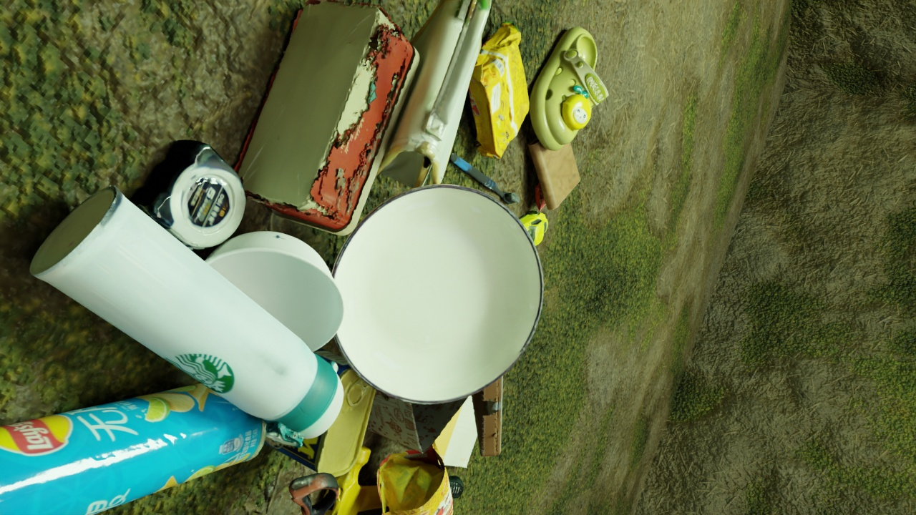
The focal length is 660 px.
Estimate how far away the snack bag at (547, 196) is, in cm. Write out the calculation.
Edges: (534, 192), (569, 192)
Actual span parallel to the image plane ≈ 5.2 cm
Span in pixels = 569 - 534 = 35 px
Distance from the camera = focal length * actual span / span in pixels = 660 * 5.2 / 35 = 98.1 cm
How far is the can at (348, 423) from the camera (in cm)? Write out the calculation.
Edges: (365, 382), (307, 467)
Actual span parallel to the image plane ≈ 9.3 cm
Span in pixels = sqrt((365 - 307)^2 + (467 - 382)^2) = 103 px
Distance from the camera = focal length * actual span / span in pixels = 660 * 9.3 / 103 = 59.6 cm
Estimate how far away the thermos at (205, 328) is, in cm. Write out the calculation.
Edges: (57, 225), (341, 409)
Actual span parallel to the image plane ≈ 22.9 cm
Span in pixels = sqrt((341 - 57)^2 + (409 - 225)^2) = 338 px
Distance from the camera = focal length * actual span / span in pixels = 660 * 22.9 / 338 = 44.7 cm
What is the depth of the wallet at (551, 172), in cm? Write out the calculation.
Edges: (537, 142), (557, 207)
Actual span parallel to the image plane ≈ 10.0 cm
Span in pixels = sqrt((557 - 537)^2 + (207 - 142)^2) = 68 px
Distance from the camera = focal length * actual span / span in pixels = 660 * 10.0 / 68 = 97.1 cm
